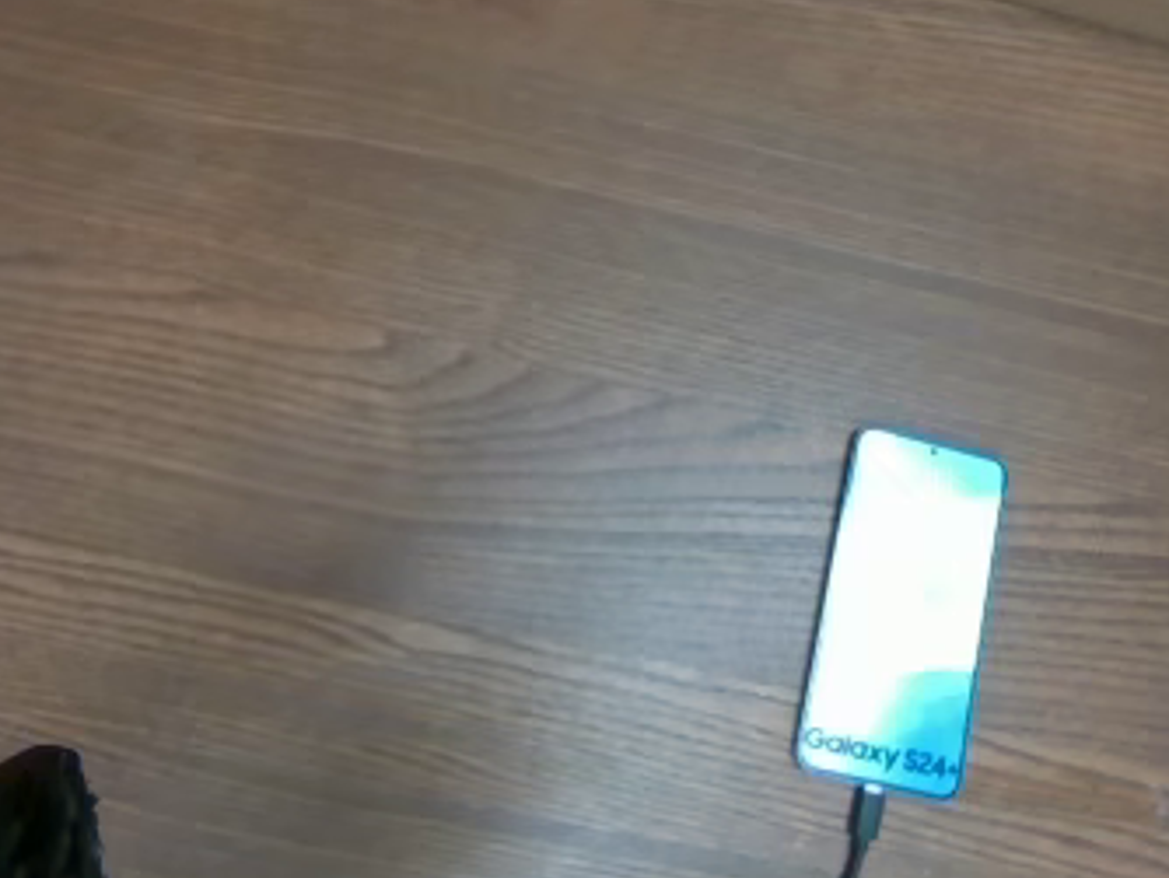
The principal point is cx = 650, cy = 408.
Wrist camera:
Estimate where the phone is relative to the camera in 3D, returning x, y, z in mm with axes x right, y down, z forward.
(108, 130, 504)

